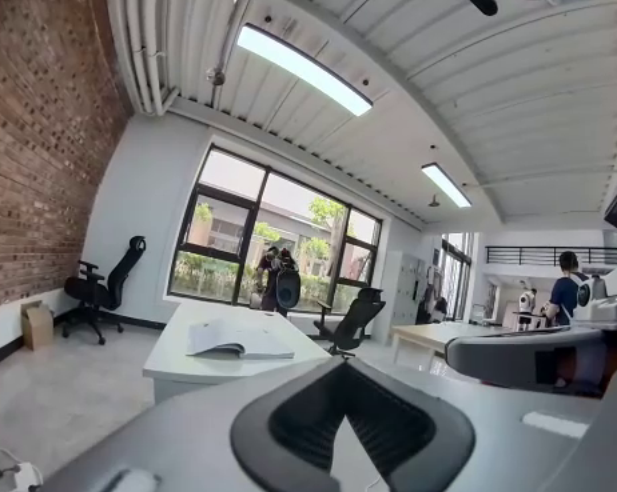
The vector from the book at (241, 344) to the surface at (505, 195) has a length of 3.99 m.
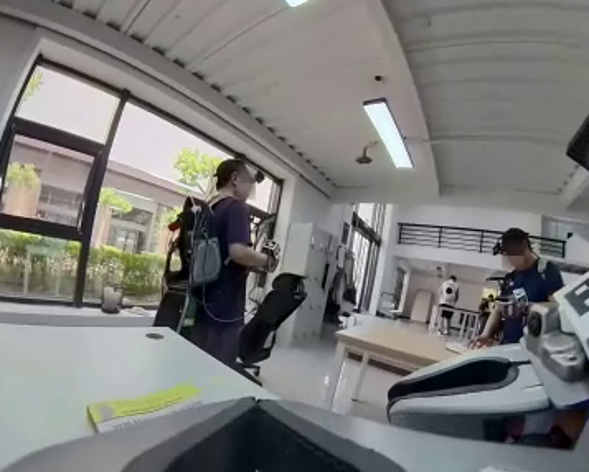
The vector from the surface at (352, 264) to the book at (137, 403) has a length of 5.04 m.
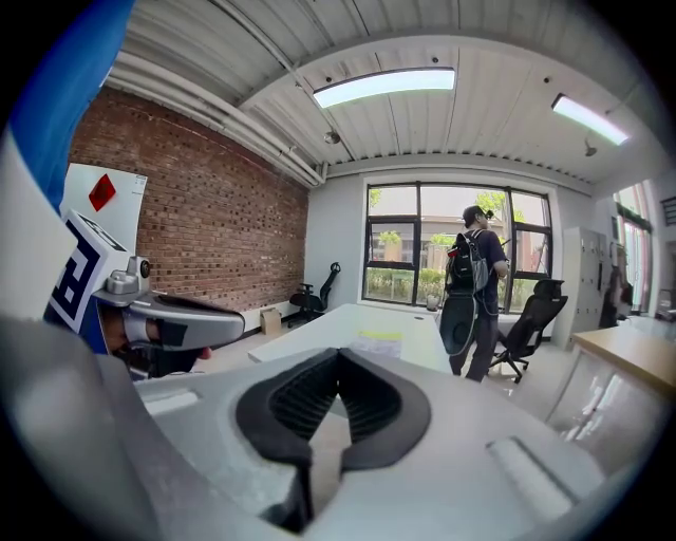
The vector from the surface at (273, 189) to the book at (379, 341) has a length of 2.55 m.
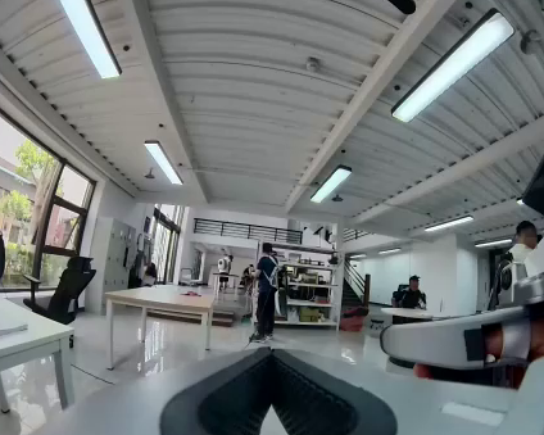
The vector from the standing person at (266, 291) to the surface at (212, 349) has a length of 1.14 m.
